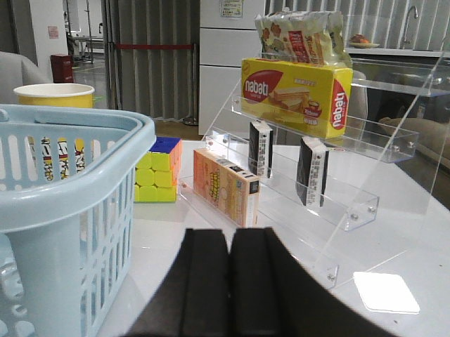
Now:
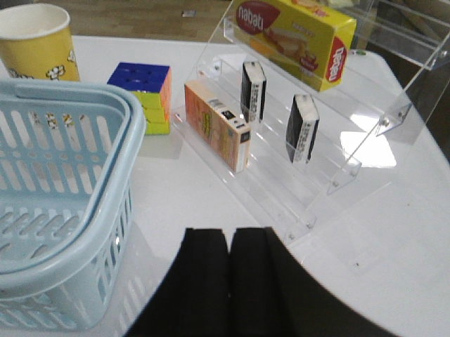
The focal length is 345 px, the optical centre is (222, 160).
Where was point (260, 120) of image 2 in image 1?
[268, 175]
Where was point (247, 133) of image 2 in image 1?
[256, 182]
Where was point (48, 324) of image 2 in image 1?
out of view
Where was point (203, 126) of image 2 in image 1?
[211, 189]
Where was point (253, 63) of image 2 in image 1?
[260, 121]
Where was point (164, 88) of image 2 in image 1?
[174, 152]
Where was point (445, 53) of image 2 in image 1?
[439, 80]
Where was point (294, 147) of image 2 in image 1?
[305, 185]
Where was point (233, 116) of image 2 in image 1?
[242, 169]
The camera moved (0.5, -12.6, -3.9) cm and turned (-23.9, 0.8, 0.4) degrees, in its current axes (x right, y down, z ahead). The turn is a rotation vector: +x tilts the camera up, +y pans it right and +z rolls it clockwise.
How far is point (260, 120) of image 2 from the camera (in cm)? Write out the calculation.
In image 1: (268, 175)
Lens distortion: small
With the camera's turn undone = (268, 175) rotated by (23.9, -0.8, -0.4) degrees = (266, 24)
Parallax in y = 24 - 120 = -96 px
Pixels from centre = 24 - 160 = -136 px
Depth = (focal length * move down - pixels from centre * move ahead) / parallax = (345 * (-12.6) - (-136) * (-3.9)) / (-96) = (-4347 - 530.4) / (-96) = -4877.4 / (-96) = 50.8 cm
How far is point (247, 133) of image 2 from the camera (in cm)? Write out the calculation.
In image 1: (256, 182)
Lens distortion: small
With the camera's turn undone = (256, 182) rotated by (23.9, -0.8, -0.4) degrees = (253, 33)
Parallax in y = 33 - 133 = -100 px
Pixels from centre = 33 - 160 = -127 px
Depth = (focal length * move down - pixels from centre * move ahead) / parallax = (345 * (-12.6) - (-127) * (-3.9)) / (-100) = (-4347 - 495.3) / (-100) = -4842.3 / (-100) = 48.4 cm
